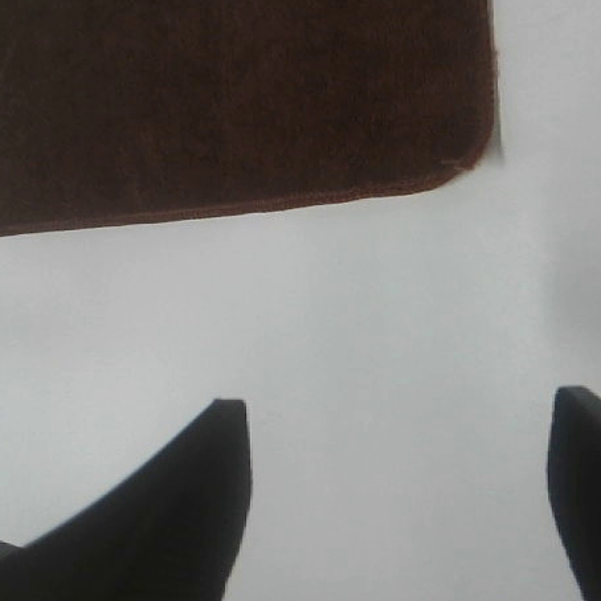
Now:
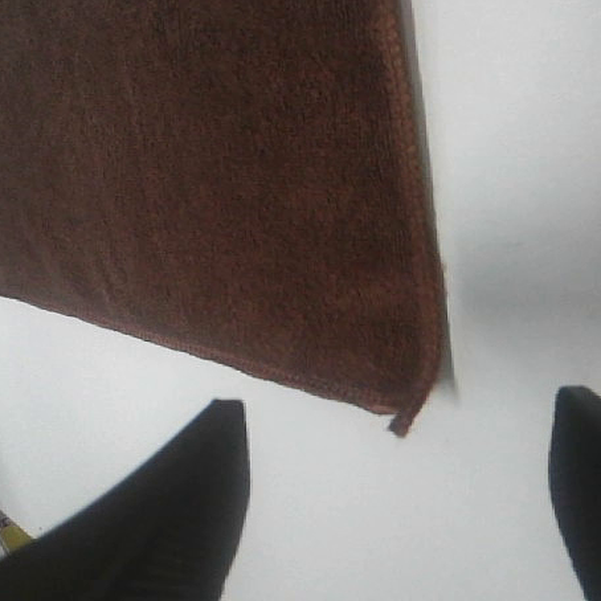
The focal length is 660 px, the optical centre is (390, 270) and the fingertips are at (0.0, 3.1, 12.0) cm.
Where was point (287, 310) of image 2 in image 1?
[350, 129]
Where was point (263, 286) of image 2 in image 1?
[325, 115]
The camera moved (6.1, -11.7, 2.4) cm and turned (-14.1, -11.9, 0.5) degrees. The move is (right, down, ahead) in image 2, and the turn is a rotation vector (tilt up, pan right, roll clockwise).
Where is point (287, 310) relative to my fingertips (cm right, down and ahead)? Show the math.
Same point in image 1: (350, 129)
Lens distortion: small
Corrected for the turn = (350, 129) rotated by (14.1, 11.9, -0.5) degrees = (489, -57)
Disparity in y = -57 - 310 = -367 px
Pixels from centre = -57 - 270 = -327 px
Depth = (focal length * move down - pixels from centre * move ahead) / disparity = (660 * (-11.7) - (-327) * 2.4) / (-367) = (-7722 - (-784.8)) / (-367) = -6937.2 / (-367) = 18.9 cm
Right of the camera = (x - centre x) * depth / focal length = (287 - 390) * 18.9 / 660 = -2.9 cm
Down from the camera = (y - centre y) * depth / focal length = (310 - 270) * 18.9 / 660 = 1.1 cm
Offset = (right, down, depth) - fingertips = (-2.9, 1.1, 18.9) - (0.0, 3.1, 12.0) = (-2.9, -2.0, 6.9) cm
Between the fingers? no
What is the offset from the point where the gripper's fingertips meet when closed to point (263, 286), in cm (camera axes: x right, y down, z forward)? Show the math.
Same point in image 1: (325, 115)
Lens distortion: small
Corrected for the turn = (325, 115) rotated by (14.1, 11.9, -0.5) degrees = (461, -72)
Disparity in y = -72 - 286 = -358 px
Pixels from centre = -72 - 270 = -342 px
Depth = (focal length * move down - pixels from centre * move ahead) / disparity = (660 * (-11.7) - (-342) * 2.4) / (-358) = (-7722 - (-820.8)) / (-358) = -6901.2 / (-358) = 19.3 cm
Right of the camera = (x - centre x) * depth / focal length = (263 - 390) * 19.3 / 660 = -3.7 cm
Down from the camera = (y - centre y) * depth / focal length = (286 - 270) * 19.3 / 660 = 0.5 cm
Offset = (right, down, depth) - fingertips = (-3.7, 0.5, 19.3) - (0.0, 3.1, 12.0) = (-3.7, -2.6, 7.3) cm
Between the fingers? no
